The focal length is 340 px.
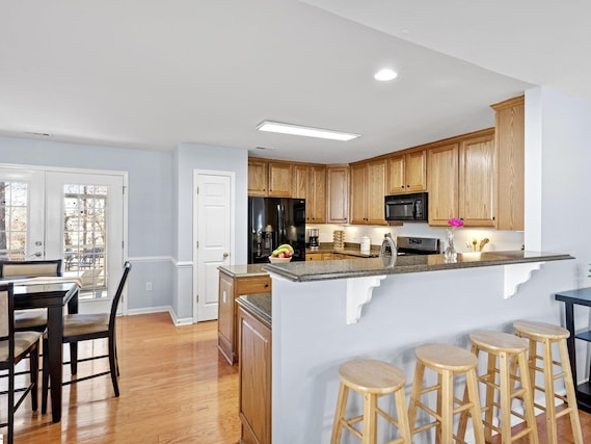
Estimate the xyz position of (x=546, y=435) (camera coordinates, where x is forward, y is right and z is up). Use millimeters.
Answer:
(2057, 1568, -1327)

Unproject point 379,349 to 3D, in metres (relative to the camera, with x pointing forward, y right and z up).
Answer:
(1.74, 0.44, -0.66)

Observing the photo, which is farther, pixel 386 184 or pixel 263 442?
pixel 386 184

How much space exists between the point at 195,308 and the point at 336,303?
11.0 feet

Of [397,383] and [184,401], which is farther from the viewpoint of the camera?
[184,401]

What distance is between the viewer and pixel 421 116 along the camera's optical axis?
10.1 ft

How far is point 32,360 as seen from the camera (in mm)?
2466

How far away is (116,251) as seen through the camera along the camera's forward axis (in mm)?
4800

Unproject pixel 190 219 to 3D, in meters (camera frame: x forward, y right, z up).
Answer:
(4.48, -1.37, 0.03)

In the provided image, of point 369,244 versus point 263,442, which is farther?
point 369,244

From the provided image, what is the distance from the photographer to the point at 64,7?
1.55 m

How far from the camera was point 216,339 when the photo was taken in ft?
12.8

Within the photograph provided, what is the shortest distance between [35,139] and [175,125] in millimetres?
2180

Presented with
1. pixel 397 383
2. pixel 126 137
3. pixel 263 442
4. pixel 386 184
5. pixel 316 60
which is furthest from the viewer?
pixel 386 184

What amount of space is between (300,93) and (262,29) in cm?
86

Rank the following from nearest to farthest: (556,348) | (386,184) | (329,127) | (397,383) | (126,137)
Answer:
(397,383), (556,348), (329,127), (126,137), (386,184)

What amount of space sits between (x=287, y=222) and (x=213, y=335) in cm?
184

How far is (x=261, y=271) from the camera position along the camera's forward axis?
3.33 meters

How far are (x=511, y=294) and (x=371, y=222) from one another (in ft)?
10.2

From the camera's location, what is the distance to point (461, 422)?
1.88 m

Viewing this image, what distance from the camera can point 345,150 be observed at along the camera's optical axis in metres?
4.61

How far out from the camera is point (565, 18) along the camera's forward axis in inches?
60.7

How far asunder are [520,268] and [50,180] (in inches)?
206
